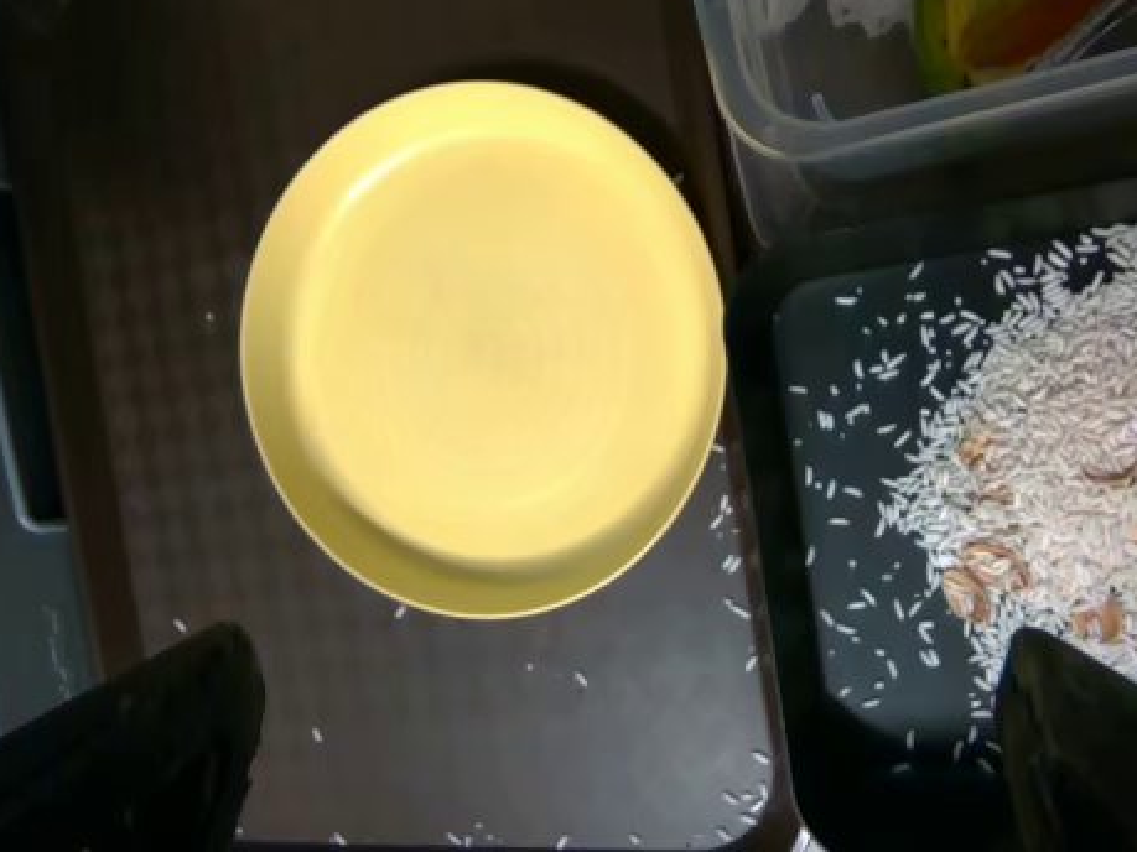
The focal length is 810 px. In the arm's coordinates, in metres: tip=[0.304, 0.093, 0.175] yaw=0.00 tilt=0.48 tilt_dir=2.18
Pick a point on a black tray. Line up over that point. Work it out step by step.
Black tray: at (870, 803)
Spot straight below the gripper: (778, 487)
Error right in the image ≈ 0.032 m
Error up in the image ≈ -0.103 m
Image right, in the arm's axes = (cos(yaw), sin(yaw)) = (cos(0.00), sin(0.00)) = (1.000, 0.000)
Image up, in the arm's axes = (-sin(yaw), cos(yaw)) = (0.000, 1.000)
Move = error right × image right + error up × image up = 0.032 × (1.000, 0.000) + (-0.103) × (0.000, 1.000) = (0.032, -0.103) m
Target = tip + move = (0.304, 0.093) + (0.032, -0.103) = (0.336, -0.010) m
Length of the move = √(0.032² + (-0.103)²) = 0.108 m
Lined up to begin with (within 0.02 m)? 0.108 ≥ 0.02, so no
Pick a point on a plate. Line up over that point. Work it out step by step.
Plate: at (486, 357)
Spot straight below the gripper: (778, 487)
Error right in the image ≈ -0.105 m
Error up in the image ≈ 0.044 m
Image right, in the arm's axes = (cos(yaw), sin(yaw)) = (cos(0.00), sin(0.00)) = (1.000, 0.000)
Image up, in the arm's axes = (-sin(yaw), cos(yaw)) = (0.000, 1.000)
Move = error right × image right + error up × image up = -0.105 × (1.000, 0.000) + 0.044 × (0.000, 1.000) = (-0.105, 0.044) m
Target = tip + move = (0.304, 0.093) + (-0.105, 0.044) = (0.199, 0.137) m
Length of the move = √((-0.105)² + 0.044²) = 0.114 m
Lined up to begin with (within 0.02 m)? 0.114 ≥ 0.02, so no
